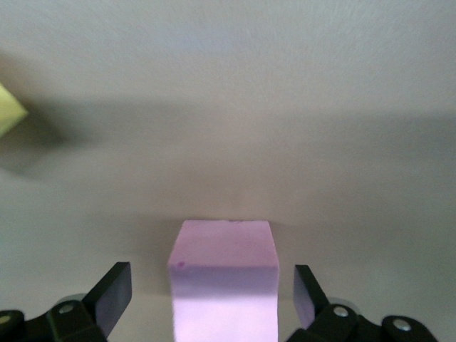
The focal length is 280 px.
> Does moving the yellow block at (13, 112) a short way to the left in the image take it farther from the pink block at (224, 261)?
Yes
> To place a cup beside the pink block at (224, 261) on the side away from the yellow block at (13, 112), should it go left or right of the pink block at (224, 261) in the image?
Right
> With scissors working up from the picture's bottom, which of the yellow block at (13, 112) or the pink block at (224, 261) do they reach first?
The pink block
